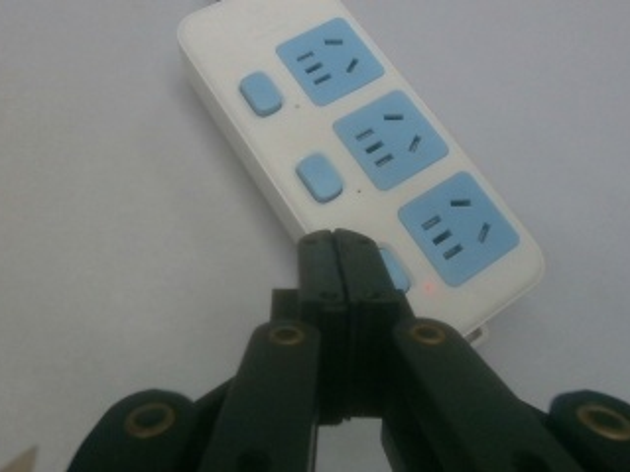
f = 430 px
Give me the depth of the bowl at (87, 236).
bowl not visible

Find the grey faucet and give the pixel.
no grey faucet in this image

